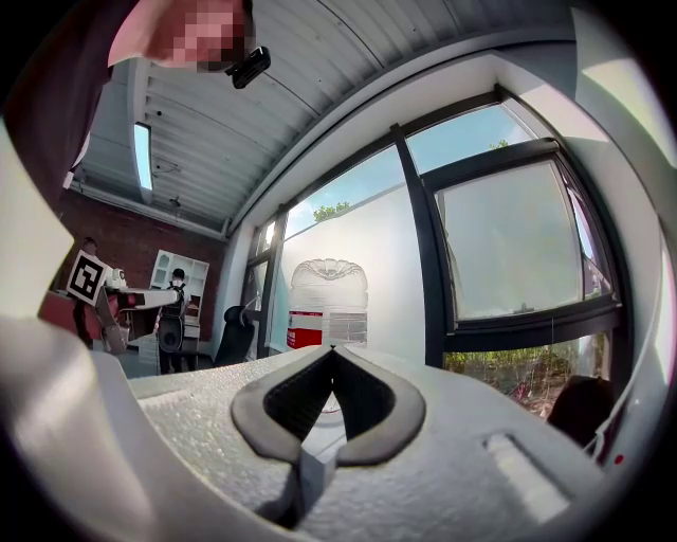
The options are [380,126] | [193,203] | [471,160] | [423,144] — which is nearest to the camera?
[471,160]

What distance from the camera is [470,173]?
1.998 ft

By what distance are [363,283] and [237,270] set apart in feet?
8.42

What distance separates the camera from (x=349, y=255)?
1.12 meters

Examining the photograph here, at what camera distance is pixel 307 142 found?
1284mm

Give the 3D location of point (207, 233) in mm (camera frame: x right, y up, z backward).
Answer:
(-2600, 715, -2667)

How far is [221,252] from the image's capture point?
2.95 meters

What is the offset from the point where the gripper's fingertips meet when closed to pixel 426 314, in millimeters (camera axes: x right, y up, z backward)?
(389, -143, -512)

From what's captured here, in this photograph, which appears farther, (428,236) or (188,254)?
(188,254)

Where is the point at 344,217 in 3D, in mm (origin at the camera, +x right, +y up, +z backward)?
(56, 414, -1250)

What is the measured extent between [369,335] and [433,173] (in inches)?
39.13

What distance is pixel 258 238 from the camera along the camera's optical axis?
2560 mm

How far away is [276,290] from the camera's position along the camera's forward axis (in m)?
1.76

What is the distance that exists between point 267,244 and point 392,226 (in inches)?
74.84

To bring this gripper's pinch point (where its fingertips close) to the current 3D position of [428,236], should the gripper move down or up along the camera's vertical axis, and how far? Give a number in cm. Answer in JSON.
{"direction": "up", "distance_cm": 20.7}

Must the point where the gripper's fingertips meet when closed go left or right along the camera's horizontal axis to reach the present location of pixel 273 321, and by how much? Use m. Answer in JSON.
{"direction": "left", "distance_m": 0.707}

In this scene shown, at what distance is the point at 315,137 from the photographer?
122.9cm

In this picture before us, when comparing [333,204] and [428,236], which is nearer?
[428,236]

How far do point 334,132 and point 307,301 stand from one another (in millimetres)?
1413

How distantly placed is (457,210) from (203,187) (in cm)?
323.7

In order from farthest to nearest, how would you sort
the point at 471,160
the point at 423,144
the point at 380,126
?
1. the point at 380,126
2. the point at 423,144
3. the point at 471,160

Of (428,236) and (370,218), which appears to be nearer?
(428,236)

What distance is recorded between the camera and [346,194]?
130.0 centimetres

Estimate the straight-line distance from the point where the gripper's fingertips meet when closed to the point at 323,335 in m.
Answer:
0.28

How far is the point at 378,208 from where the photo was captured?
1.04 m

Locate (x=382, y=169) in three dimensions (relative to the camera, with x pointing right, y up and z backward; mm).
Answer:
(343, 754, -1081)

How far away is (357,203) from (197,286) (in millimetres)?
3215
